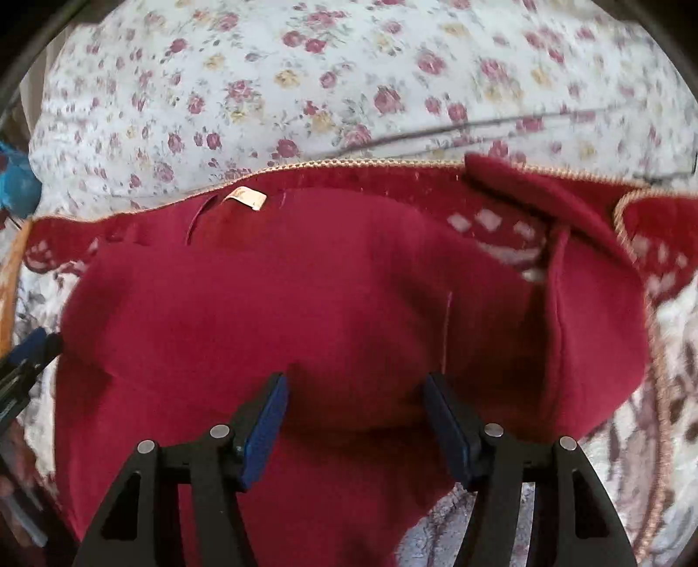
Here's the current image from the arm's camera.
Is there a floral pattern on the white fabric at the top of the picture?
Yes, it has flowers.

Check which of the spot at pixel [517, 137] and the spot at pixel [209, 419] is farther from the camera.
the spot at pixel [517, 137]

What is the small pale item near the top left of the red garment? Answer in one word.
Label

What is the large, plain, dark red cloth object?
It is a piece of clothing.

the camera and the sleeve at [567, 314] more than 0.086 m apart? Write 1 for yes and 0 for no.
1

